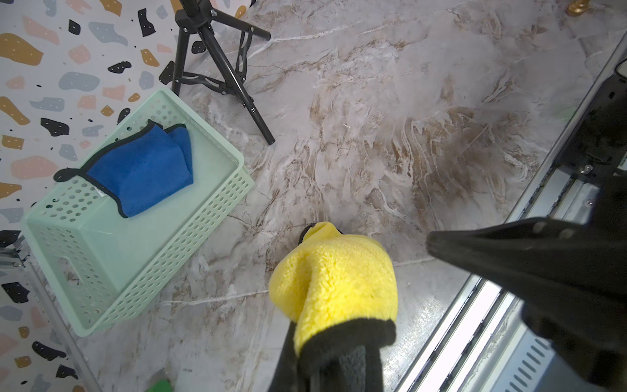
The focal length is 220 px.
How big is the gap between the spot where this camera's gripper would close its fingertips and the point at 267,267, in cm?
29.8

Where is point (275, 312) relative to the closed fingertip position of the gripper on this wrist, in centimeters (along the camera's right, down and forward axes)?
(-5.6, 11.8, 26.2)

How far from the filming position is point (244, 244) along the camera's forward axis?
1.295ft

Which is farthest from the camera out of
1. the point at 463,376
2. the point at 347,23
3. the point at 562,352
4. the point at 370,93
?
the point at 347,23

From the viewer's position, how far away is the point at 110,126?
19.73 inches

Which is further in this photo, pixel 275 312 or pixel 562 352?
pixel 275 312

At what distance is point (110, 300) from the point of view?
14.69 inches

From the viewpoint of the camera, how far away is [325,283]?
85mm

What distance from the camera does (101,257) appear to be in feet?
1.388

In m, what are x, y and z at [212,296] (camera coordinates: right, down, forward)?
(-0.169, 0.153, 0.377)

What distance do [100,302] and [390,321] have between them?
47.6 cm

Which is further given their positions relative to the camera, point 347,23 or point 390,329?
point 347,23

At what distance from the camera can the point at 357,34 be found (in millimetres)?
498

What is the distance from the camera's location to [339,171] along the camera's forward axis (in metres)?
0.411

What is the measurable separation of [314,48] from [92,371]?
0.716m

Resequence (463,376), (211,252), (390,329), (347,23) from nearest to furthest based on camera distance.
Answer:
(390,329) → (463,376) → (211,252) → (347,23)

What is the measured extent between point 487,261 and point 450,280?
258 millimetres

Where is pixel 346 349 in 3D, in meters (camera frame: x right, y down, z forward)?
(0.012, 0.044, 0.070)

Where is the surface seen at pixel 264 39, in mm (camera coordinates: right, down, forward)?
(-110, -365, 527)

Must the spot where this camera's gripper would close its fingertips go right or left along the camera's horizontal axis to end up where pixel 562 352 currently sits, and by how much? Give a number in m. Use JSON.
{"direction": "right", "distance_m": 0.162}

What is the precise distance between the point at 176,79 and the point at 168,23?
0.151 m

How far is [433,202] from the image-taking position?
14.71 inches

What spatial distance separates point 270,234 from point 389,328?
1.072 ft

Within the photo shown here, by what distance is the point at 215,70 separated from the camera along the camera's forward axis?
0.523 m

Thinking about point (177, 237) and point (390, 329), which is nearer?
point (390, 329)

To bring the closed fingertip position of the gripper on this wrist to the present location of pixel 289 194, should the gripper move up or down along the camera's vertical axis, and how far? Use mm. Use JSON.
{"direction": "up", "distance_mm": 62}

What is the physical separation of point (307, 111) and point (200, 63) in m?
0.307
